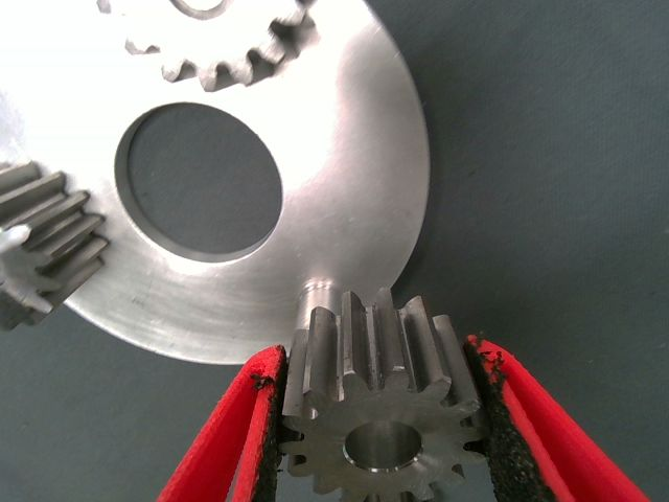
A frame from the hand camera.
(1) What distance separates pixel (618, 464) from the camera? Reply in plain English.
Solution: Maybe 18.7 centimeters.
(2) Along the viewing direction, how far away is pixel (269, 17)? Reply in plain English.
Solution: Pixel (269, 17) sits about 7.8 centimeters away.
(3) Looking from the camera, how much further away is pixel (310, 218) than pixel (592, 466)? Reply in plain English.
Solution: Estimated 6.4 centimeters.
